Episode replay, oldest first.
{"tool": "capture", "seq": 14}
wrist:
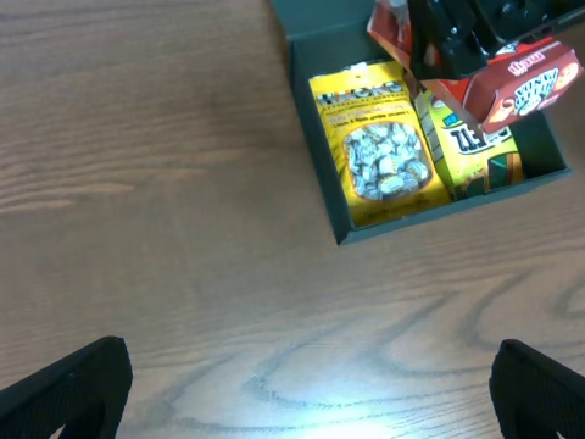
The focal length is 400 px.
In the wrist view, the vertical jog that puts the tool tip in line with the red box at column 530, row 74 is five centimetres up.
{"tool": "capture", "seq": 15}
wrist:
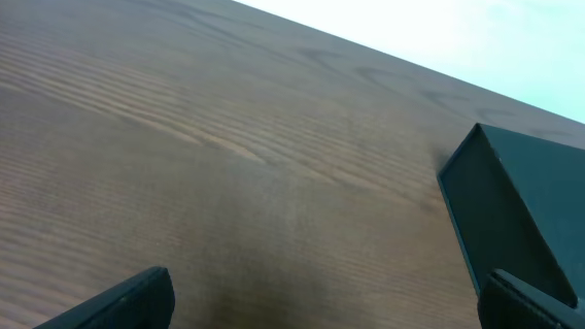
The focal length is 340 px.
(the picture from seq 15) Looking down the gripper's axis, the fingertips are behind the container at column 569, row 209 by sixteen centimetres.
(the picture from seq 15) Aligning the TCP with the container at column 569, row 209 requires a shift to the right.
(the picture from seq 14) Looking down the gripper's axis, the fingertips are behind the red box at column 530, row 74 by nineteen centimetres.
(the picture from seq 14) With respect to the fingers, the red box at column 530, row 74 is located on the right.
